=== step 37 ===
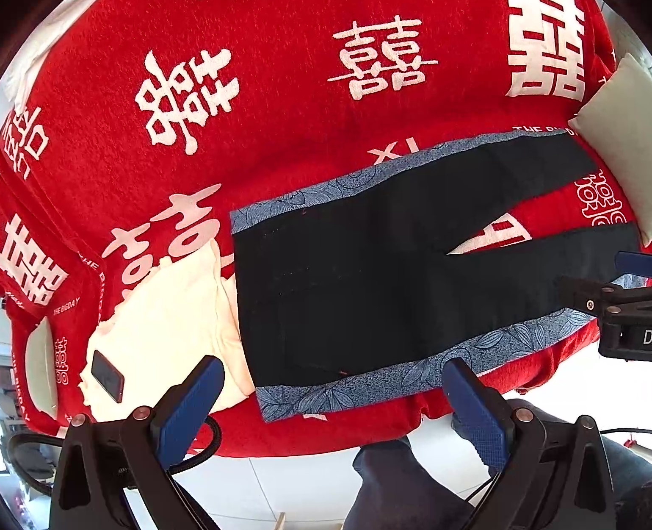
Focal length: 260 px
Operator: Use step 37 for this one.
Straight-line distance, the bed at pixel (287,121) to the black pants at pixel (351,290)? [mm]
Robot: 302 mm
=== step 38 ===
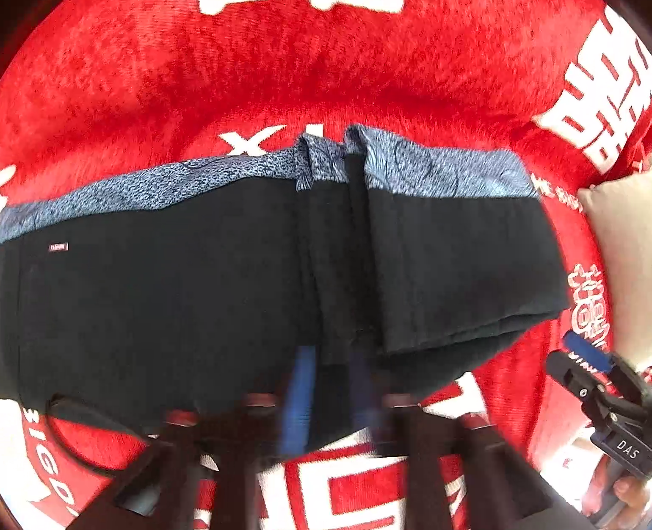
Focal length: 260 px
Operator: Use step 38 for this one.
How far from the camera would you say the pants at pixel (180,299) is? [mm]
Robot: 143 mm
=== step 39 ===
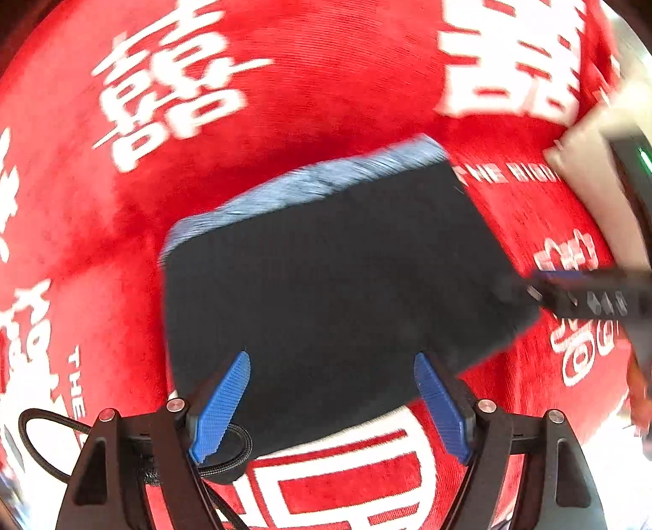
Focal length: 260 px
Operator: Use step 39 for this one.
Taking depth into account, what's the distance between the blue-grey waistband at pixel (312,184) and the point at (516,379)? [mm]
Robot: 285 mm
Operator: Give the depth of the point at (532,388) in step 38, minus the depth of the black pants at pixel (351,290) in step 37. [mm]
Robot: -188 mm
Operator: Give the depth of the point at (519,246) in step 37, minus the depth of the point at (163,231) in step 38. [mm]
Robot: 158 mm
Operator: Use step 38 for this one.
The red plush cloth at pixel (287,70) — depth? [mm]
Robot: 165 mm
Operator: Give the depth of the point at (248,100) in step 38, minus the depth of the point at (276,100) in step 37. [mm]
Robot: -166 mm
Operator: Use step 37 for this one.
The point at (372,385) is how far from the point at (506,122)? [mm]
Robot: 604 mm
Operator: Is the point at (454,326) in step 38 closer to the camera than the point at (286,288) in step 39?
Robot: yes
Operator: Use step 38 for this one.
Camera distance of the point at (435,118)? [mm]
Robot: 225 mm
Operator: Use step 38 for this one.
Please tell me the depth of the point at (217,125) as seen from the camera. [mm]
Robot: 202 mm
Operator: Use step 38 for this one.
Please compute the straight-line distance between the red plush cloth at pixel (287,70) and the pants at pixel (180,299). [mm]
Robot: 187 mm
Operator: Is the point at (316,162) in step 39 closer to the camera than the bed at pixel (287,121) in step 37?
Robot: yes
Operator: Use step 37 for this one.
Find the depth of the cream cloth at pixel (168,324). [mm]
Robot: 407 mm
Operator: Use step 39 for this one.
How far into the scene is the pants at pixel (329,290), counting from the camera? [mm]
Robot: 191 mm
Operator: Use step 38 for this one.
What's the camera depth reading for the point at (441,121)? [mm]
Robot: 227 mm
